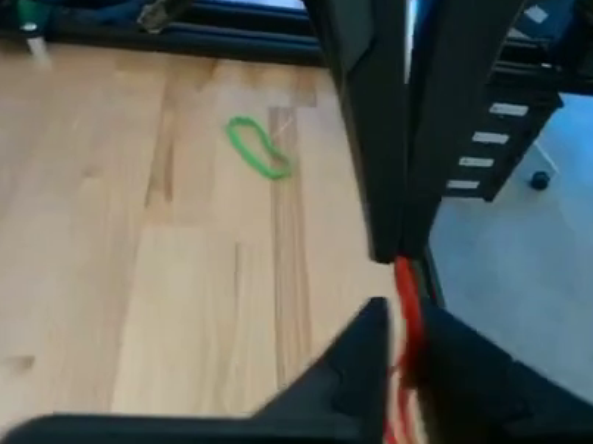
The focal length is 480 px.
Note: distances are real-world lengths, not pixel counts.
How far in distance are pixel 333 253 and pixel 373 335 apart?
0.276 m

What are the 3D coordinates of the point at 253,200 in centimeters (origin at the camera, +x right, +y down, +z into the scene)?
(-3.2, -1.6, 37.8)

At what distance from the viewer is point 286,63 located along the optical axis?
0.493 m

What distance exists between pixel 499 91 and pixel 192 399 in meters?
0.444

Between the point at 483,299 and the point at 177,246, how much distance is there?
43.63 inches

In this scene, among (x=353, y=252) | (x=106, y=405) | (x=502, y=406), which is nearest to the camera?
(x=502, y=406)

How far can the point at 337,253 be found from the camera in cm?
35.7

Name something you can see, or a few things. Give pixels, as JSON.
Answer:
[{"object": "green rubber band", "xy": [258, 147]}]

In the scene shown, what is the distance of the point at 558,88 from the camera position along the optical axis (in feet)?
1.694

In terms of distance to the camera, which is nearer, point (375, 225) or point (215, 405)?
point (375, 225)

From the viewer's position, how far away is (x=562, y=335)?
121.1 centimetres

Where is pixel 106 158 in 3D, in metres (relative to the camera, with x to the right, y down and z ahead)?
(-0.147, -0.050, 0.387)

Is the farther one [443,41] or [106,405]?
[106,405]

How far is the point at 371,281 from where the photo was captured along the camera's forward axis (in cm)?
34.6

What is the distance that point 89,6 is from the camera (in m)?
0.477

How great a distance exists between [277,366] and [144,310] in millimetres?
92

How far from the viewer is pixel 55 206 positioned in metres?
0.354

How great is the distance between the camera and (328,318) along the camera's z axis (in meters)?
0.324
